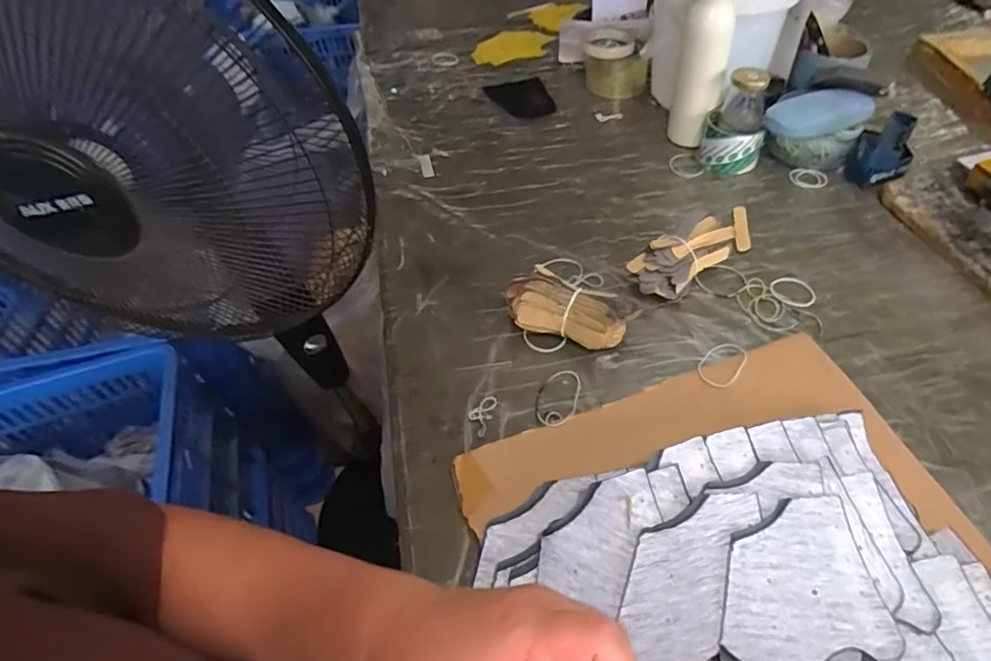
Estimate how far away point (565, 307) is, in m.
0.53
